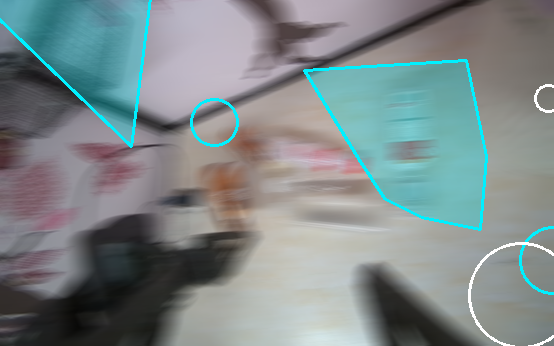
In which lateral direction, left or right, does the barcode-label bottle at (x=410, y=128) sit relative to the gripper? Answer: Right
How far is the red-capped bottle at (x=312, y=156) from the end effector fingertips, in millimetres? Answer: 327 mm
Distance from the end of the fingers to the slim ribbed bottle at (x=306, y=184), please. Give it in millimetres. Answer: 348 mm
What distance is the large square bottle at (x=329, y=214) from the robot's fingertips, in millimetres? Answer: 318 mm
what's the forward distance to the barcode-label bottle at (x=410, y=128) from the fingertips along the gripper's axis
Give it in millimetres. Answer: 239 mm
